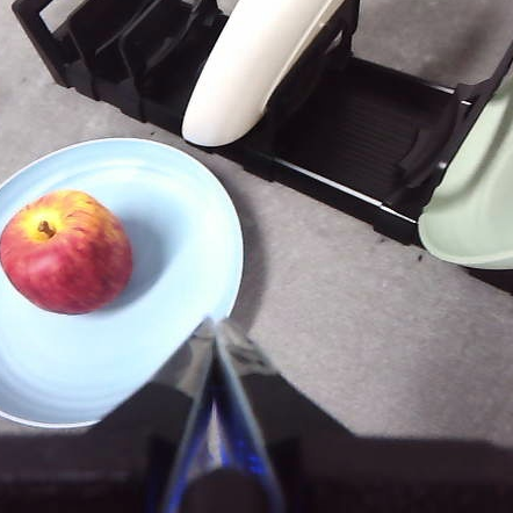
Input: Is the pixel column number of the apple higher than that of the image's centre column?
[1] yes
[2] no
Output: 2
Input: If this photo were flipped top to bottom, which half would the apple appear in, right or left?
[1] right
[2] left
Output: 2
